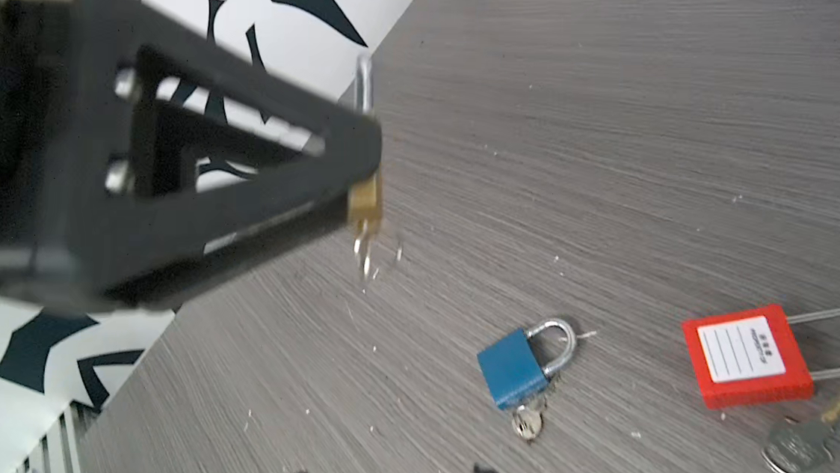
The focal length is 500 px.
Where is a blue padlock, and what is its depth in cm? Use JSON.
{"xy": [514, 374], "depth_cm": 31.2}
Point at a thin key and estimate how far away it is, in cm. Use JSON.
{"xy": [794, 452], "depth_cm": 23.1}
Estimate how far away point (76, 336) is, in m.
0.612
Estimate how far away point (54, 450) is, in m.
0.585
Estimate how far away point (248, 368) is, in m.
0.476
